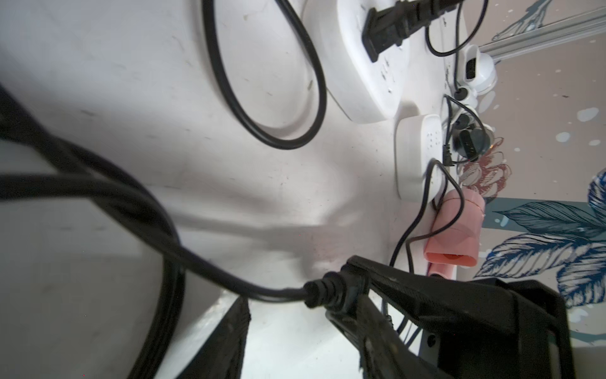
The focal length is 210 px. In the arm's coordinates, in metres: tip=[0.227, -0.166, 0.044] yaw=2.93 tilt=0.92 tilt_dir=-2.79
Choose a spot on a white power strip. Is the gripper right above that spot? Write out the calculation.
White power strip: pixel (365, 84)
Spot straight below the gripper: (301, 305)
Gap right in the image ≈ 0.061 m
Gap up in the image ≈ 0.109 m
Image right, in the arm's axes = (cos(yaw), sin(yaw)) = (cos(2.93), sin(2.93)) = (-0.978, 0.210)
Image up, in the arm's axes = (-sin(yaw), cos(yaw)) = (-0.210, -0.978)
Move = gap right × image right + gap up × image up = 0.061 × (-0.978, 0.210) + 0.109 × (-0.210, -0.978) = (-0.083, -0.094) m
New position = tip + move = (0.227, -0.166) + (-0.083, -0.094) = (0.144, -0.260) m
Length of the move = √((-0.083)² + (-0.094)²) = 0.125 m
Lined up (within 0.02 m)? 0.125 ≥ 0.02, so no
